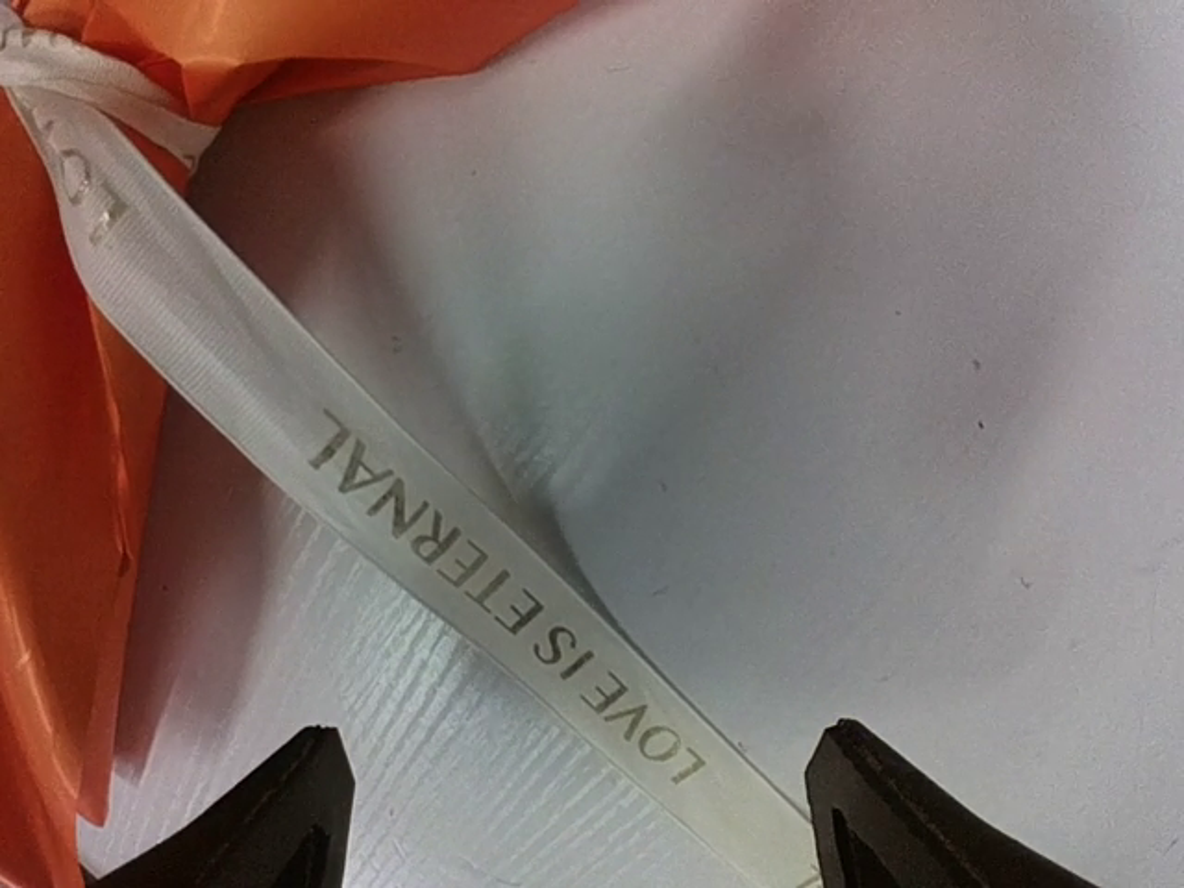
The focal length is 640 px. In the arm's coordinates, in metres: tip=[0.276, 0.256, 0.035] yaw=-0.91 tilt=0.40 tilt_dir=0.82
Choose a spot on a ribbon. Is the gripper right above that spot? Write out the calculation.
Ribbon: at (502, 592)
Where the gripper would land: (601, 668)
Gap right in the picture ≈ -0.021 m
Gap up in the picture ≈ 0.017 m
Picture right, in the arm's axes = (cos(yaw), sin(yaw)) = (cos(-0.91), sin(-0.91)) = (0.614, -0.790)
Picture up, in the arm's axes = (-sin(yaw), cos(yaw)) = (0.790, 0.614)
Move = gap right · picture right + gap up · picture up = -0.021 · (0.614, -0.790) + 0.017 · (0.790, 0.614) = (0.001, 0.027) m
Target = tip + move = (0.276, 0.256) + (0.001, 0.027) = (0.277, 0.283) m
Distance to move = √(0.001² + 0.027²) = 0.027 m
Lined up (within 0.02 m)? 0.027 ≥ 0.02, so no
